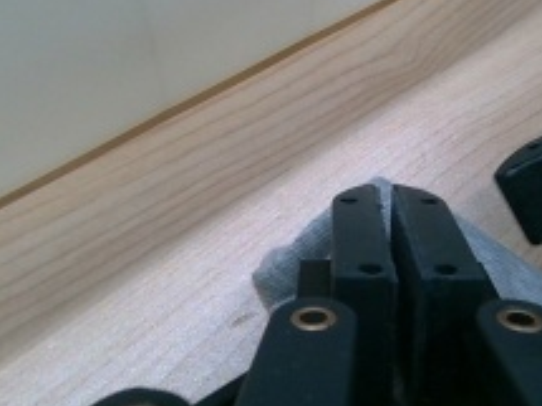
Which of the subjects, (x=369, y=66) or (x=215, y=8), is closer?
(x=215, y=8)

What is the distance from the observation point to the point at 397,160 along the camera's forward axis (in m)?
0.158

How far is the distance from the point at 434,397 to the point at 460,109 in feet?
0.397

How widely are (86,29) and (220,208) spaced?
0.179ft

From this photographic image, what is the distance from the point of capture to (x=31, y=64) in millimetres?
131

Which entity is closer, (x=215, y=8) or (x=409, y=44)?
(x=215, y=8)

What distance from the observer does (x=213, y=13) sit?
15.4 centimetres

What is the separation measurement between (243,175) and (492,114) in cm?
8.2

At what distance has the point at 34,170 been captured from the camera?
5.98 inches

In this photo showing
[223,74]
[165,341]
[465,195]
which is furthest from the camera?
[223,74]

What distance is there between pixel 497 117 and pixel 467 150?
0.062 feet

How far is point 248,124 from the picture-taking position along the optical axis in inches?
6.72

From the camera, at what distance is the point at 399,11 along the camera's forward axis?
8.04 inches

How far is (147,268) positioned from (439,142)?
9.2 cm

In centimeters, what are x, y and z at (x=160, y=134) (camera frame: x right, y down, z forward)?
(-3.3, -2.1, 17.0)

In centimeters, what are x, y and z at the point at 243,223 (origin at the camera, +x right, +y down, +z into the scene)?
(-0.7, 0.5, 14.8)

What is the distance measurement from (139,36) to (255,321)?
78mm

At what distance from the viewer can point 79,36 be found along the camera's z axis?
134 mm

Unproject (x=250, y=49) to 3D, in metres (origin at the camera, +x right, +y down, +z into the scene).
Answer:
(-0.006, -0.048, 0.173)

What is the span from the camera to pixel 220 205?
15.2 cm

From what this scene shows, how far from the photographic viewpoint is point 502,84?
0.177 meters

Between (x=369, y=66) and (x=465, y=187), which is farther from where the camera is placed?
(x=369, y=66)

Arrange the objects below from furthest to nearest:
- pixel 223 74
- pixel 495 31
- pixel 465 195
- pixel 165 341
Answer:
pixel 495 31, pixel 223 74, pixel 465 195, pixel 165 341
